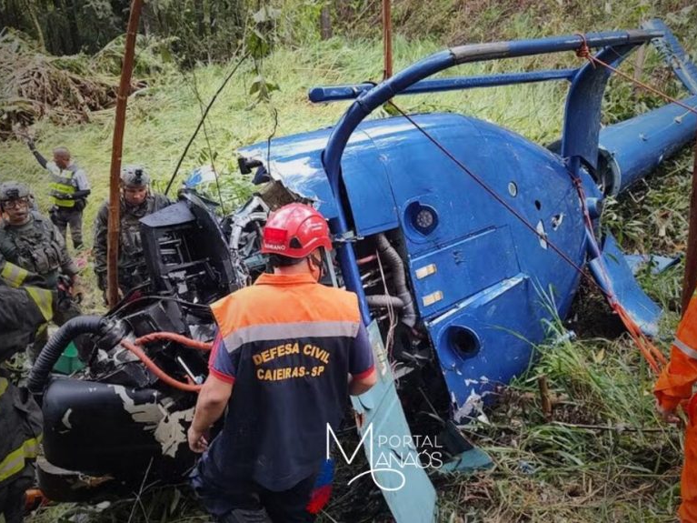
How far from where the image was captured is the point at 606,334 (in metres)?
4.29

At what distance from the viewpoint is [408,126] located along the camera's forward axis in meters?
3.63

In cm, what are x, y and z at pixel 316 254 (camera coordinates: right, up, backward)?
(-12, 3, -218)

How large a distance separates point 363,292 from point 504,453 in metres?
1.24

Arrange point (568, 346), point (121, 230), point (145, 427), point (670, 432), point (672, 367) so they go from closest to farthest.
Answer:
point (672, 367), point (145, 427), point (670, 432), point (568, 346), point (121, 230)

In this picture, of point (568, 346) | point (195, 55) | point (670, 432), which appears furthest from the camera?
point (195, 55)

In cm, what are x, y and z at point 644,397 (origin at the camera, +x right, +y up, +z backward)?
(170, -78, -326)

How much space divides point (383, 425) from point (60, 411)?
144 centimetres

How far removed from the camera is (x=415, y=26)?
10.5 metres

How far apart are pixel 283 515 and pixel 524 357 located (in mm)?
1957

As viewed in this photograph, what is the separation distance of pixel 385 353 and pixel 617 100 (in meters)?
5.14

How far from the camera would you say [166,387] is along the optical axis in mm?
2648

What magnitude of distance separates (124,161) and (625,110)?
20.5 feet

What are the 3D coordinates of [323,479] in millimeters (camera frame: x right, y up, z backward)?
(-111, -1007, -2683)

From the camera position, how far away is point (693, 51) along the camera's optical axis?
22.4 feet

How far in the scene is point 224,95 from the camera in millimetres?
9061

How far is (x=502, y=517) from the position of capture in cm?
287

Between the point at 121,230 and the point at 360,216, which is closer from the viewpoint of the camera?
the point at 360,216

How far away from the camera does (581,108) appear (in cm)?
408

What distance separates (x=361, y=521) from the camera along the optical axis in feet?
9.77

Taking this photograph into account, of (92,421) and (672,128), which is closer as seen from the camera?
(92,421)

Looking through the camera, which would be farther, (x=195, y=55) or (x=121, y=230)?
(x=195, y=55)

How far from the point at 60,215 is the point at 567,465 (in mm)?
5410
